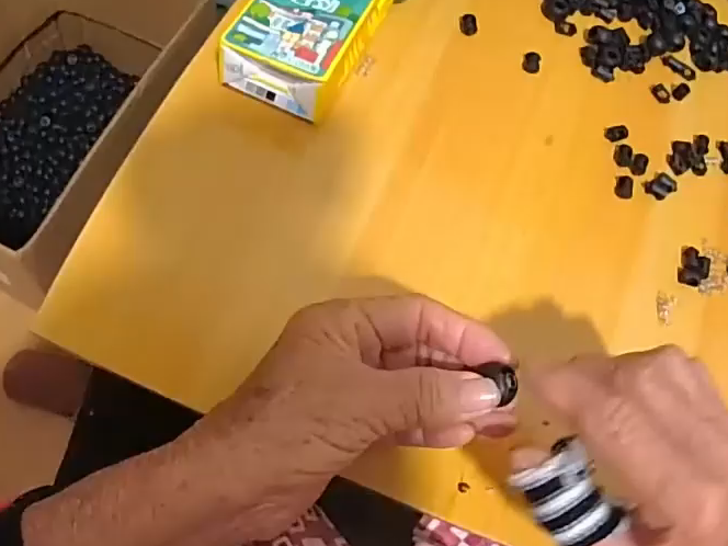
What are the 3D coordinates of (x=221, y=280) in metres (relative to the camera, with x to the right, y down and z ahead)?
(-0.071, 0.003, 0.334)

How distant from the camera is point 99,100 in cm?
85.3

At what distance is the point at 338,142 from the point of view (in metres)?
0.377

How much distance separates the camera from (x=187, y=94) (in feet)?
1.199

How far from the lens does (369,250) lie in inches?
14.12

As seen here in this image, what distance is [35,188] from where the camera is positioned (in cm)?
80.7

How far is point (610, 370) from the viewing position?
23.9 cm

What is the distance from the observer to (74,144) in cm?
82.7

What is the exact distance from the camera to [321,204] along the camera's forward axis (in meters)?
0.364

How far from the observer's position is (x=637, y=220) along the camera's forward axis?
0.397 meters
